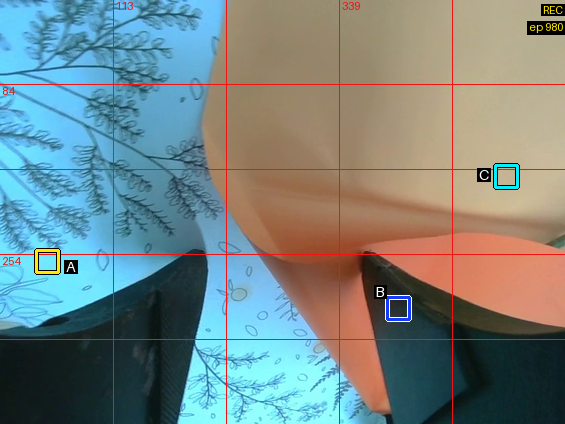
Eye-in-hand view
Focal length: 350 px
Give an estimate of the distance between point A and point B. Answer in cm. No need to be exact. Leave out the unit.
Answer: 13
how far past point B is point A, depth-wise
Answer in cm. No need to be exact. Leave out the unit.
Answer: 3
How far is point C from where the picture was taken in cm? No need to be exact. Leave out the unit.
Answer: 20
